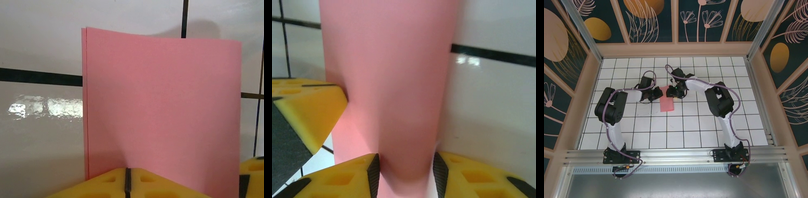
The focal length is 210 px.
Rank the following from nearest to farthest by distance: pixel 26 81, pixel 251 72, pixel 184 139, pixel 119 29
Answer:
pixel 26 81, pixel 119 29, pixel 184 139, pixel 251 72

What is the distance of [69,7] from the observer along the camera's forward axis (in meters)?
0.07

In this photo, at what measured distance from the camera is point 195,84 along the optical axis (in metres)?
0.11

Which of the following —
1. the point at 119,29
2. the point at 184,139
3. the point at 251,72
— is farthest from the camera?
the point at 251,72

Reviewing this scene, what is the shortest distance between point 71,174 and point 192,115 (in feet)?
0.22

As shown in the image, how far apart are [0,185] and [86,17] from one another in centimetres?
6.4

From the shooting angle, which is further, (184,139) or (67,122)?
(184,139)

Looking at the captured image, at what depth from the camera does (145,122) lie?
0.10 meters

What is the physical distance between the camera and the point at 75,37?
0.252 ft

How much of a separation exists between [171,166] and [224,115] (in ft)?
0.14

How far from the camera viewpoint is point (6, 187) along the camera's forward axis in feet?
0.22

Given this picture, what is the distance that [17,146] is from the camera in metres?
0.07

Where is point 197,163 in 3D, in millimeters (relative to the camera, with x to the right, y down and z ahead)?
(36, 35, 117)

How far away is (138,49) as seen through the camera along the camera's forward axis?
0.312 feet

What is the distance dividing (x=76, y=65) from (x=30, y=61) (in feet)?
0.05

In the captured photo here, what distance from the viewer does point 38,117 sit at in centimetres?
7.1

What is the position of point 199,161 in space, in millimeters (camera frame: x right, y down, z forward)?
(37, 35, 118)

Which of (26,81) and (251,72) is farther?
(251,72)

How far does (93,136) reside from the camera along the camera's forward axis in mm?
84

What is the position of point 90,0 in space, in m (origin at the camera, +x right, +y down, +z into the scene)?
(-0.016, -0.037, 0.080)

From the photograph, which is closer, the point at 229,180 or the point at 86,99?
the point at 86,99

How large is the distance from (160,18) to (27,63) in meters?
0.06

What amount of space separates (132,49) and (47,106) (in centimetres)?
4.3
